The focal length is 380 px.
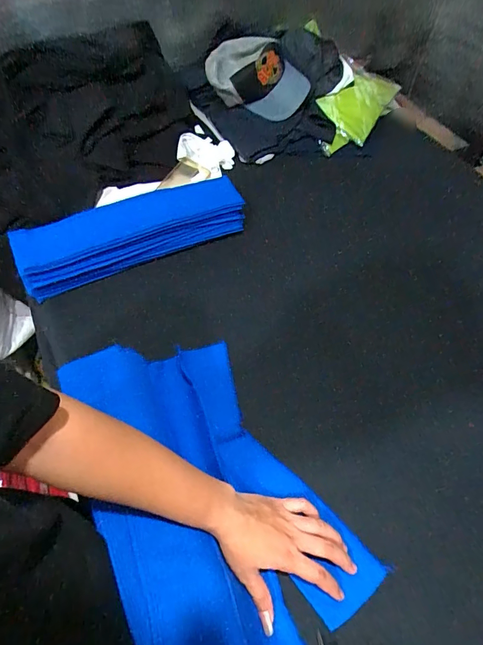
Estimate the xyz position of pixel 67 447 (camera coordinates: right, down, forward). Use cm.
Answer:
(-16.4, 11.8, 35.9)

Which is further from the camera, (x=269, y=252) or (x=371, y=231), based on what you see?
(x=371, y=231)

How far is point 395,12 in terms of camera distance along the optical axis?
981 mm

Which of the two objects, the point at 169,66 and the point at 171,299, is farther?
the point at 169,66

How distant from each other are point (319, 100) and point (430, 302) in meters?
0.580

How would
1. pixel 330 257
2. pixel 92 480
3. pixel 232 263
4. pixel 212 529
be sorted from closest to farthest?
pixel 92 480, pixel 212 529, pixel 232 263, pixel 330 257

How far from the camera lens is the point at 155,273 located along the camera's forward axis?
75.2cm

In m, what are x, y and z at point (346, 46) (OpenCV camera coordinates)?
(0.276, -0.721, 0.996)

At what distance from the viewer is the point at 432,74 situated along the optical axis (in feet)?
3.389

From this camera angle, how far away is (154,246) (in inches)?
28.43

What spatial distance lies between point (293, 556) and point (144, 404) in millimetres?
304

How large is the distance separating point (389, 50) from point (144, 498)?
49.03 inches

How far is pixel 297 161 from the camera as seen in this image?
94.0 cm

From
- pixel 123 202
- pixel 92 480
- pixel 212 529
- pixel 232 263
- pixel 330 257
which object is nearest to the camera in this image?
pixel 92 480

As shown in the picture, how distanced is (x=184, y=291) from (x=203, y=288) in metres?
0.039

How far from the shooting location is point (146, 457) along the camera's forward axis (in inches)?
15.56

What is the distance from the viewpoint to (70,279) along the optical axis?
0.705 metres

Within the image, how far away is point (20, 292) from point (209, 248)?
0.679 metres

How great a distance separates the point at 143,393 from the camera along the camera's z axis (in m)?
0.601

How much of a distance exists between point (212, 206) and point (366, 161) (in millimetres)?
460

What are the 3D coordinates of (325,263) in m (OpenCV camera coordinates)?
(0.205, -0.144, 0.925)

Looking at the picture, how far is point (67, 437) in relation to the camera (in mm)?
357

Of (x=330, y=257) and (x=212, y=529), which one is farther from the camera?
(x=330, y=257)
